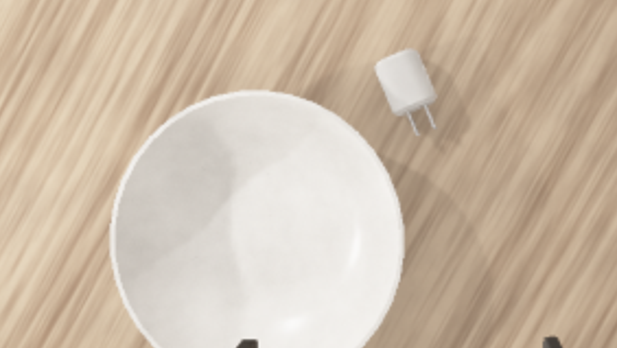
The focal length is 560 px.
the bowl seen at (257, 237) z distance from camera = 42.9 cm.
the charger seen at (405, 84) z distance from camera = 36.7 cm.
the surface at (287, 143) z distance from camera = 41.1 cm.
the surface at (169, 49) z distance from camera = 44.5 cm.
